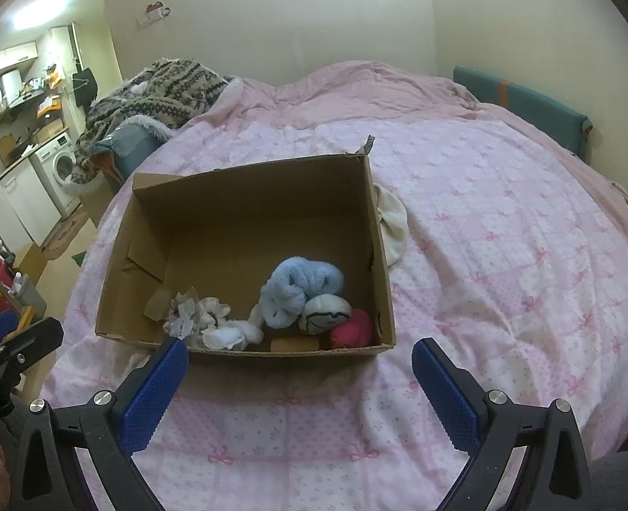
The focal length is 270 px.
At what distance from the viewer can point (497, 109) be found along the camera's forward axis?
30.45 inches

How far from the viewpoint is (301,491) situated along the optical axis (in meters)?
0.157

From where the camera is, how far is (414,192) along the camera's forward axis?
1.486 feet

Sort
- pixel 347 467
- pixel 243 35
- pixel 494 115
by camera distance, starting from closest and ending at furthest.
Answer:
pixel 347 467 < pixel 494 115 < pixel 243 35

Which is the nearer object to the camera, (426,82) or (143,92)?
(143,92)

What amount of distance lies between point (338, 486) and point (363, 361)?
0.417ft

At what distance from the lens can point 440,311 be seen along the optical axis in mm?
300

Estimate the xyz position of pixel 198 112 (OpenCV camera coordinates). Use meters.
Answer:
(-0.396, -0.504, 0.788)

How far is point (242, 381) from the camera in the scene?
0.248 m

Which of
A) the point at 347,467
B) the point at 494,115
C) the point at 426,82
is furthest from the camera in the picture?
the point at 426,82

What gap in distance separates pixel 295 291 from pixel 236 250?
0.137 m

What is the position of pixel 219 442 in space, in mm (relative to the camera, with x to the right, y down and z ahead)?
(-88, 177, 200)

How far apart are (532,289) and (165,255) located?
0.507 meters

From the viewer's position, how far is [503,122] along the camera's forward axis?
0.714 metres

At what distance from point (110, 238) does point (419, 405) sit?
0.539 metres

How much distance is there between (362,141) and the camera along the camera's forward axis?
67.6 cm

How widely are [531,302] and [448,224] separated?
18.0 cm

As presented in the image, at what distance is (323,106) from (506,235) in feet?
3.342

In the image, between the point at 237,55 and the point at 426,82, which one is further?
the point at 237,55

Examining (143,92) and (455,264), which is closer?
(455,264)

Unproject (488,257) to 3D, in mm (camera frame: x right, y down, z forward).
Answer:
(247, 0, 326)

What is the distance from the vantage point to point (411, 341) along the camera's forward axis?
0.260 meters

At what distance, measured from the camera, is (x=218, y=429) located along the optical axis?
8.27 inches
